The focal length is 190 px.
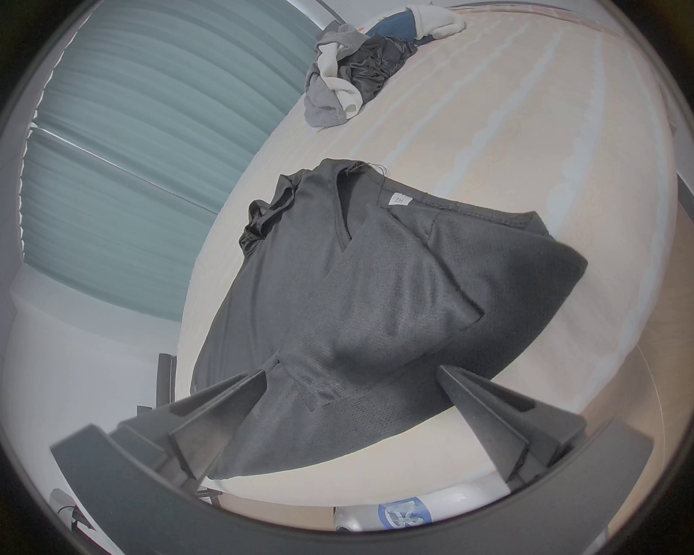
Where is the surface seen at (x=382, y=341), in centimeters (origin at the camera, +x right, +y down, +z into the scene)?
(2.2, 3.9, 10.9)

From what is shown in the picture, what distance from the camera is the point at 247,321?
250 millimetres

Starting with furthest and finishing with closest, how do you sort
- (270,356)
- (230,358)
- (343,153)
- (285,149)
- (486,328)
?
(285,149) → (230,358) → (343,153) → (270,356) → (486,328)

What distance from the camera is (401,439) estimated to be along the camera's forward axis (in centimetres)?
8.9

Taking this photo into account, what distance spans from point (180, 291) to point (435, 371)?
2.416 meters

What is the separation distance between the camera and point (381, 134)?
0.195 metres

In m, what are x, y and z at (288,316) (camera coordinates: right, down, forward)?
(-0.062, 0.041, 0.192)

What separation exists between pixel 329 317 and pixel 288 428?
0.394ft

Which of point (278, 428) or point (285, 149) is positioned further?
point (285, 149)

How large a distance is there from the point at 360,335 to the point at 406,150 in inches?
6.93

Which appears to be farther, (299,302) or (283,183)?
(283,183)

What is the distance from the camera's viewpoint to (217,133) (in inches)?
38.61

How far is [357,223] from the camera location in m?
0.168

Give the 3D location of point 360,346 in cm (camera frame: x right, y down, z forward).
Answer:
(0.9, 4.4, 11.8)

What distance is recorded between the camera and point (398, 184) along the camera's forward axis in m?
0.150

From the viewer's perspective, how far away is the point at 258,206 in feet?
0.939

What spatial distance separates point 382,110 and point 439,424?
0.351 metres

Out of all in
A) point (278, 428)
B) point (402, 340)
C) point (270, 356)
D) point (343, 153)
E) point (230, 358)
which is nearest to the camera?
point (402, 340)

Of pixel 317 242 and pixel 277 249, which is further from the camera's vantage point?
pixel 277 249

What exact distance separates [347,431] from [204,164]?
174.3 centimetres

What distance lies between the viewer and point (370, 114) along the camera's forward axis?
23.0cm

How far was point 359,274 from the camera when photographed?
0.139 meters

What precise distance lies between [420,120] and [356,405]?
0.273 metres
